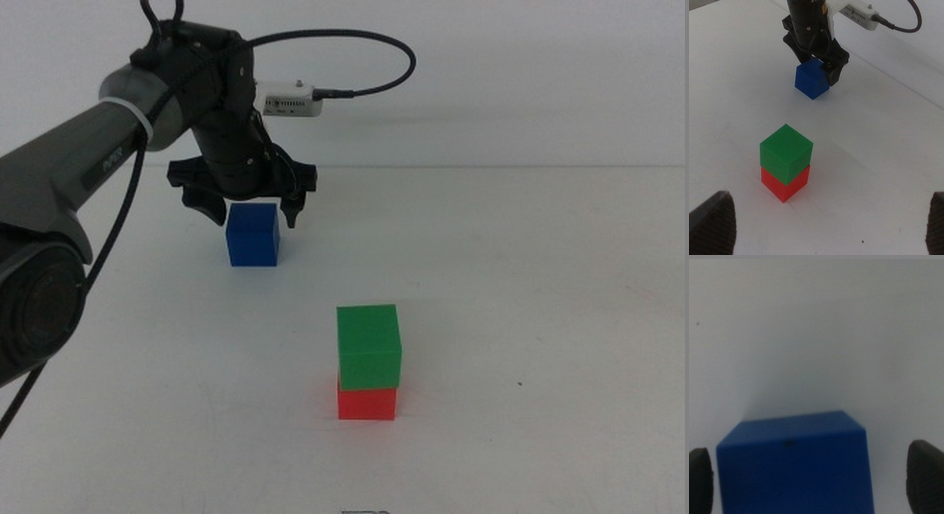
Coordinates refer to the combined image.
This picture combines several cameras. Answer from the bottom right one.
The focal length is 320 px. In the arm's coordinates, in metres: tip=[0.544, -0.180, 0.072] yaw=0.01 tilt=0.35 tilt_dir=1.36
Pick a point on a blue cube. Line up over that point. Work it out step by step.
Blue cube: at (793, 463)
Going straight down, the gripper lands at: (812, 469)
Gap right in the image: about -0.007 m
Gap up in the image: about 0.002 m
Image right, in the arm's axes = (cos(yaw), sin(yaw)) = (cos(0.01), sin(0.01)) = (1.000, 0.010)
Image up, in the arm's axes = (-sin(yaw), cos(yaw)) = (-0.010, 1.000)
Move = gap right * image right + gap up * image up = -0.007 * (1.000, 0.010) + 0.002 * (-0.010, 1.000) = (-0.007, 0.002) m
New position = tip + move = (0.544, -0.180) + (-0.007, 0.002) = (0.537, -0.178) m
Distance to move = sqrt((-0.007)^2 + 0.002^2) = 0.007 m
Lined up to begin with (within 0.02 m)? 0.007 < 0.02, so yes
